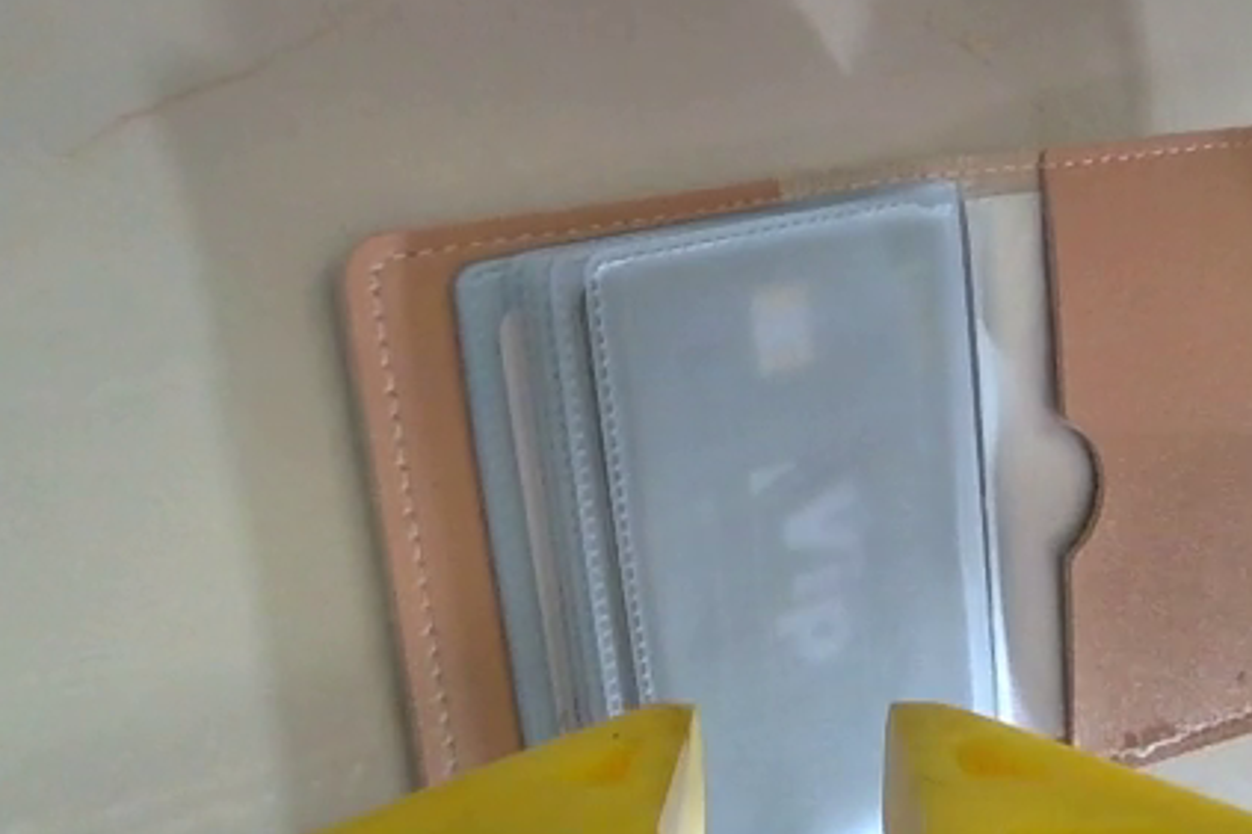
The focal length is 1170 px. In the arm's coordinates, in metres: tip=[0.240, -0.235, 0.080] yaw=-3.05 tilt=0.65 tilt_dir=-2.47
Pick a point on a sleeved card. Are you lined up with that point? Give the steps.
Sleeved card: at (773, 539)
Where the gripper would land, going straight down: (555, 586)
Error right in the image ≈ 0.028 m
Error up in the image ≈ 0.001 m
Image right, in the arm's axes = (cos(yaw), sin(yaw)) = (cos(-3.05), sin(-3.05)) = (-0.996, -0.091)
Image up, in the arm's axes = (-sin(yaw), cos(yaw)) = (0.091, -0.996)
Move = error right × image right + error up × image up = 0.028 × (-0.996, -0.091) + 0.001 × (0.091, -0.996) = (-0.028, -0.004) m
New position = tip + move = (0.240, -0.235) + (-0.028, -0.004) = (0.212, -0.239) m
Distance to move = √((-0.028)² + (-0.004)²) = 0.028 m
Lined up (within 0.02 m)? 0.028 ≥ 0.02, so no
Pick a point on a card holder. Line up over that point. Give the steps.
Card holder: at (1203, 451)
Where the gripper would land, going straight down: (555, 586)
Error right in the image ≈ 0.106 m
Error up in the image ≈ 0.003 m
Image right, in the arm's axes = (cos(yaw), sin(yaw)) = (cos(-3.05), sin(-3.05)) = (-0.996, -0.091)
Image up, in the arm's axes = (-sin(yaw), cos(yaw)) = (0.091, -0.996)
Move = error right × image right + error up × image up = 0.106 × (-0.996, -0.091) + 0.003 × (0.091, -0.996) = (-0.105, -0.013) m
New position = tip + move = (0.240, -0.235) + (-0.105, -0.013) = (0.135, -0.248) m
Distance to move = √((-0.105)² + (-0.013)²) = 0.106 m
Lined up already (within 0.02 m)? 0.106 ≥ 0.02, so no
